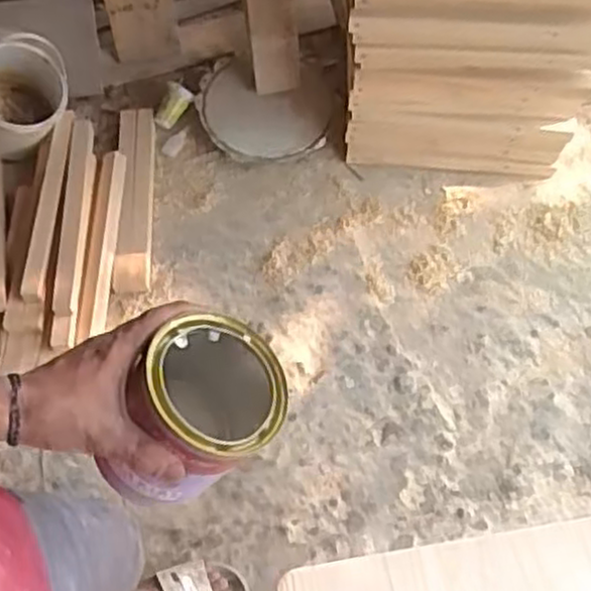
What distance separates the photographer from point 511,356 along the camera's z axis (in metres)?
1.464

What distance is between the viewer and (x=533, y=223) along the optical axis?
161.5 centimetres

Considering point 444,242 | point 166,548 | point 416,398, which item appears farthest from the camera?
point 444,242

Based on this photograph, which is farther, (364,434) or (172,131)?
(172,131)

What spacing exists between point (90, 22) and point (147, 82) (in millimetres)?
174

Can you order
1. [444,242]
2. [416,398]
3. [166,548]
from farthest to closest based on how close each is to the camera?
[444,242]
[416,398]
[166,548]

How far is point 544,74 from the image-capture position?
1384 millimetres

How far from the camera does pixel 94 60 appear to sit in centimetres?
171.8

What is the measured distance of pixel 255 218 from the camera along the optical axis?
1.595m

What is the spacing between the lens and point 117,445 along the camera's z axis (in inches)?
19.62

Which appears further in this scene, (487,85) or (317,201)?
(317,201)

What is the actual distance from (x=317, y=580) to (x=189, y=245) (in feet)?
3.535

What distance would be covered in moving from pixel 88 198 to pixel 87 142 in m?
0.123

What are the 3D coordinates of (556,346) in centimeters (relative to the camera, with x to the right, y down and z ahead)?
(49.7, 9.9, 147.5)

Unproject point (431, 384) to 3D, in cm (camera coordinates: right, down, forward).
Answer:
(25.4, 16.9, 143.6)

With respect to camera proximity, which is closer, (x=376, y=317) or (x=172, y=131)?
(x=376, y=317)

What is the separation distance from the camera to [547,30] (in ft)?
4.136

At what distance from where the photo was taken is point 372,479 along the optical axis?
136.6cm

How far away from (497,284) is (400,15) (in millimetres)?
559

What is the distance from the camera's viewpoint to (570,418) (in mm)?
1417

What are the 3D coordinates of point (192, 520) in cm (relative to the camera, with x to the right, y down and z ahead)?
(-18.1, 39.4, 131.1)

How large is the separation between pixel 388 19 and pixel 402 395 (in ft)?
2.163

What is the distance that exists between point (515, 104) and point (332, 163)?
39.1 centimetres
